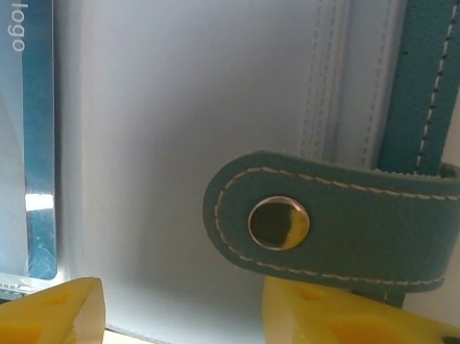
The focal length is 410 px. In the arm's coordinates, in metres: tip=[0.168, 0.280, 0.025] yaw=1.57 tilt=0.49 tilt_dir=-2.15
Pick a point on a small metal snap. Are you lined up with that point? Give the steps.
Small metal snap: at (280, 223)
Where the gripper would land: (194, 281)
Gap right in the picture ≈ 0.023 m
Gap up in the picture ≈ 0.025 m
Picture right, in the arm's axes = (cos(yaw), sin(yaw)) = (cos(1.57), sin(1.57)) = (0.001, 1.000)
Picture up, in the arm's axes = (-sin(yaw), cos(yaw)) = (-1.000, 0.001)
Move = gap right × picture right + gap up × picture up = 0.023 × (0.001, 1.000) + 0.025 × (-1.000, 0.001) = (-0.025, 0.023) m
Goal = tip + move = (0.168, 0.280) + (-0.025, 0.023) = (0.143, 0.303) m
Distance to move = √((-0.025)² + 0.023²) = 0.034 m
Lined up (within 0.02 m)? 0.034 ≥ 0.02, so no
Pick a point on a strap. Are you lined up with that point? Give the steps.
Strap: at (367, 229)
Where the gripper would land: (194, 281)
Gap right in the picture ≈ 0.037 m
Gap up in the picture ≈ 0.024 m
Picture right, in the arm's axes = (cos(yaw), sin(yaw)) = (cos(1.57), sin(1.57)) = (0.001, 1.000)
Picture up, in the arm's axes = (-sin(yaw), cos(yaw)) = (-1.000, 0.001)
Move = gap right × picture right + gap up × picture up = 0.037 × (0.001, 1.000) + 0.024 × (-1.000, 0.001) = (-0.024, 0.037) m
Goal = tip + move = (0.168, 0.280) + (-0.024, 0.037) = (0.144, 0.317) m
Distance to move = √((-0.024)² + 0.037²) = 0.044 m
Lined up (within 0.02 m)? 0.044 ≥ 0.02, so no
